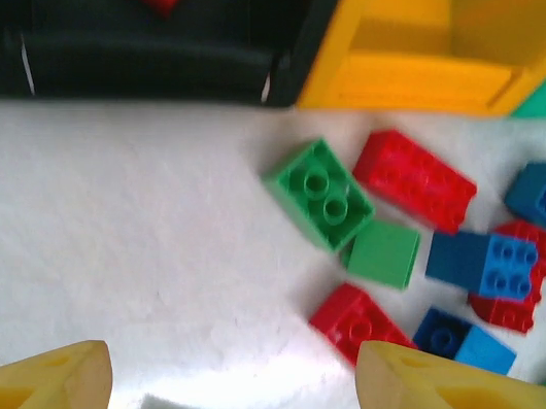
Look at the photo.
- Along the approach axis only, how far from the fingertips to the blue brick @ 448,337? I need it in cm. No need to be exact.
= 10
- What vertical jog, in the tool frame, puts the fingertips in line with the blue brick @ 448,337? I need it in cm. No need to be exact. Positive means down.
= 9
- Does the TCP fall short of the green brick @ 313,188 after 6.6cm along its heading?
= Yes
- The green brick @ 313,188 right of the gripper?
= Yes
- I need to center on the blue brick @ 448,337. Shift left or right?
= right
